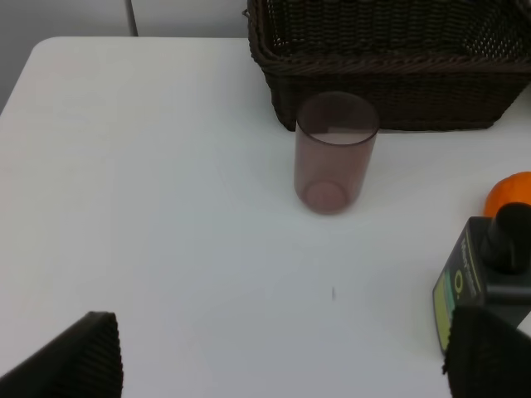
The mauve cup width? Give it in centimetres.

6.2

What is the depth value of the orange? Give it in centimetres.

43.0

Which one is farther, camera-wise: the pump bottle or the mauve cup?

mauve cup

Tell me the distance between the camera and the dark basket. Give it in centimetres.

46.0

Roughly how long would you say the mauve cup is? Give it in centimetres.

11.0

